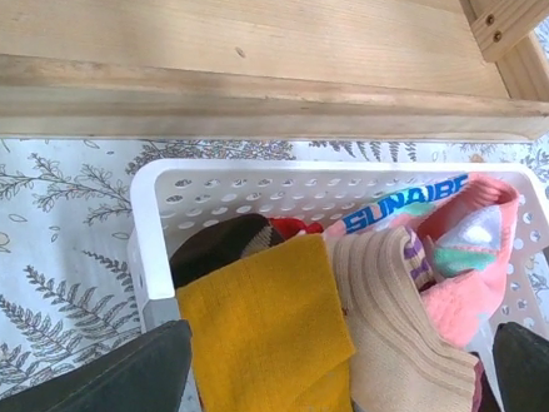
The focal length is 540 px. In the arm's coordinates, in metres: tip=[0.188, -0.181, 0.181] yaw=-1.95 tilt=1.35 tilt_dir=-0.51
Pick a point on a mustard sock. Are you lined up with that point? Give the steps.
Mustard sock: at (261, 308)
Going straight down, the gripper lands at: (199, 410)
Gap right in the image ≈ 0.013 m
Gap up in the image ≈ 0.041 m
Image right, in the arm's axes = (cos(yaw), sin(yaw)) = (cos(-1.95), sin(-1.95)) = (-0.370, -0.929)
Image up, in the arm's axes = (-sin(yaw), cos(yaw)) = (0.929, -0.370)
Move = gap right × image right + gap up × image up = 0.013 × (-0.370, -0.929) + 0.041 × (0.929, -0.370) = (0.033, -0.027) m
Goal = tip + move = (0.188, -0.181) + (0.033, -0.027) = (0.221, -0.208) m
Distance to move = √(0.033² + (-0.027)²) = 0.043 m
Lined up (within 0.02 m)? 0.043 ≥ 0.02, so no
